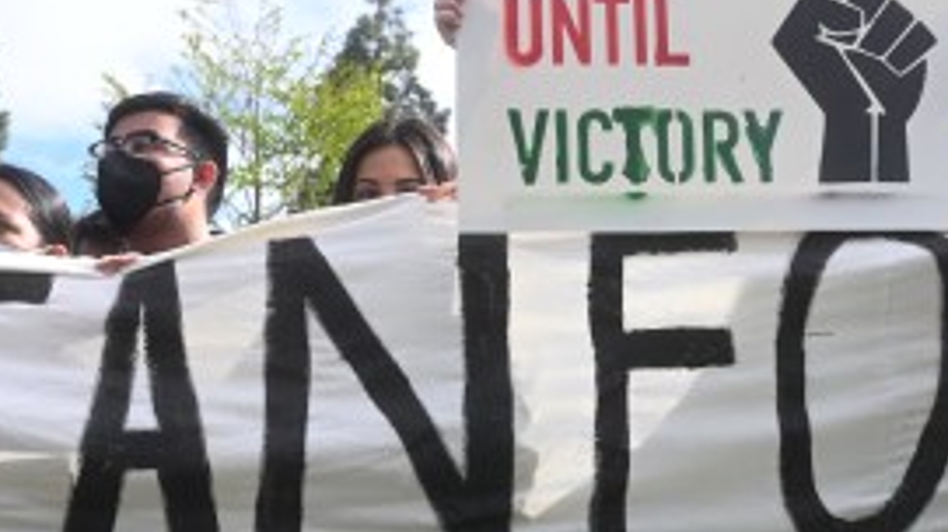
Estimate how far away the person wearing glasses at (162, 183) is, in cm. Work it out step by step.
Endpoints: (157, 90), (157, 254)
Physical span ≈ 33.0 cm
Apparent span = 254 - 90 = 164 px
Focal length ≈ 1800 px
Distance from the camera = focal length * physical span / apparent span = 1800 * 33.0 / 164 = 362.2 cm
